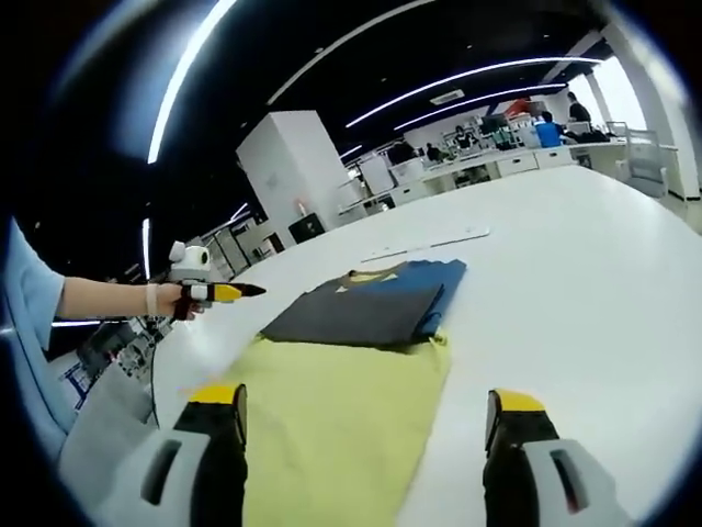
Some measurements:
Q: Distance between the surface at [343, 223] and the yellow template @ [329, 428] please
[centimeters]
A: 298.9
Q: what is distance of the surface at [434, 88] to the camera
[centimeters]
A: 383.8
Q: What's the depth to the surface at [536, 238], in centimeters?
A: 27.5
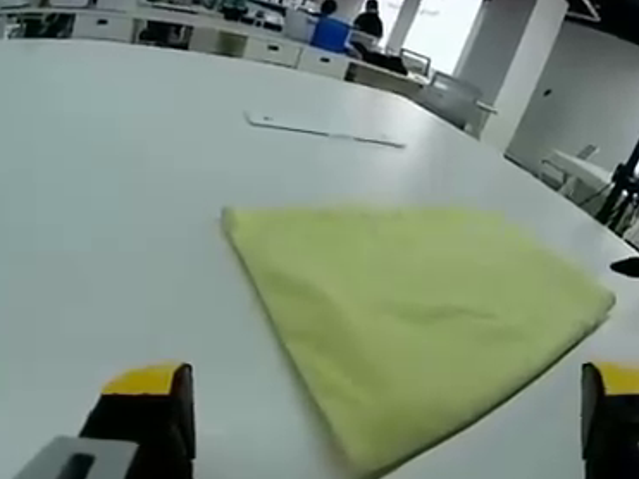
Q: Distance between the surface at [204, 286] and the surface at [452, 378] please
[centimeters]
A: 15.9
Q: what is distance of the surface at [300, 235] to the camera
[centimeters]
A: 28.8
Q: What's the depth to the surface at [452, 378], in centimeters?
A: 19.8
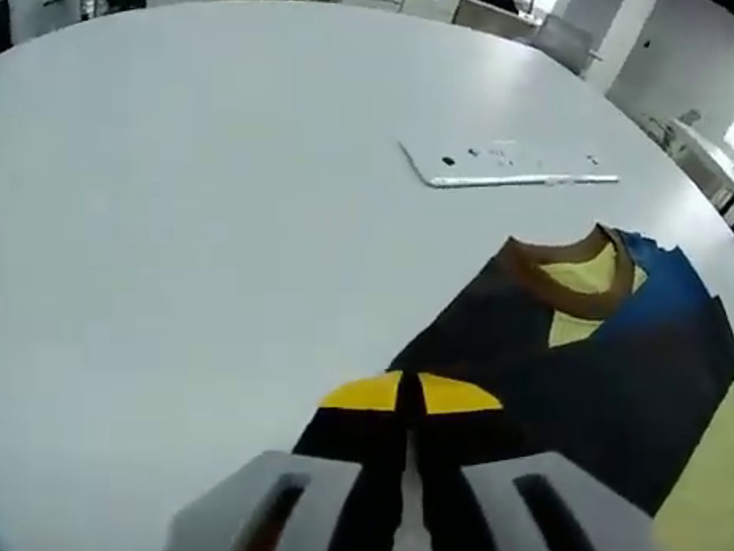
Q: Distance between the dark navy-and-blue soft cloth garment @ [583, 369] and the large white tabletop @ [120, 225] please
[centimeters]
A: 26.6
Q: what is distance of the large white tabletop @ [120, 225] to the camera
[centimeters]
A: 15.1
Q: What's the depth to the dark navy-and-blue soft cloth garment @ [583, 369], in centimeters?
A: 15.0
